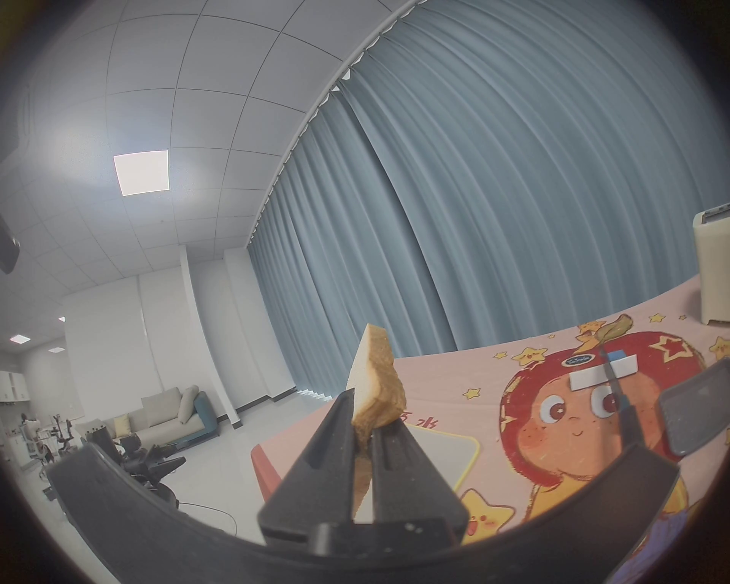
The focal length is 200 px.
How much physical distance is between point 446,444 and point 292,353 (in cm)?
297.7

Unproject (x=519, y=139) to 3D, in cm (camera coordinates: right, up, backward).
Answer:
(71.5, 70.7, -61.9)

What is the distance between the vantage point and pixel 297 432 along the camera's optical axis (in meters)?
0.428

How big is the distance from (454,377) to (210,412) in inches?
132.37

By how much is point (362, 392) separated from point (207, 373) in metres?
3.815

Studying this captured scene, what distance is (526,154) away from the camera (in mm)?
621

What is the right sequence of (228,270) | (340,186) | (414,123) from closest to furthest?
(414,123) → (340,186) → (228,270)

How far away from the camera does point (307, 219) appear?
185.9 centimetres

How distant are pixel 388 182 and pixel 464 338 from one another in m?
1.052

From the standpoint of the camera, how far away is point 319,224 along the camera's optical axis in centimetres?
172.6

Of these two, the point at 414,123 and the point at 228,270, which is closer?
the point at 414,123

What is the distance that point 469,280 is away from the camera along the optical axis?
958 mm

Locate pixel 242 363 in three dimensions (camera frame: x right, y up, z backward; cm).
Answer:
(-214.0, -125.7, -301.6)

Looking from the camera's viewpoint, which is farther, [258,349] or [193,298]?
[258,349]

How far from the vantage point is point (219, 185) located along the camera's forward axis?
1828mm

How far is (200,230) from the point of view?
234.6cm

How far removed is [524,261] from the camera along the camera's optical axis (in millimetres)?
756

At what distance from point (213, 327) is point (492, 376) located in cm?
390.9

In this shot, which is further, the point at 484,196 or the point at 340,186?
the point at 340,186

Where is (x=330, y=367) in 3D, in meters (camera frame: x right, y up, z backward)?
(-0.394, -0.859, -2.148)

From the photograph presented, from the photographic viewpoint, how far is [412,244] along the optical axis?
3.735ft

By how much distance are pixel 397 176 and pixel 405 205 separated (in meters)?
0.199

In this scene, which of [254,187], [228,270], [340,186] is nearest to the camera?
[340,186]
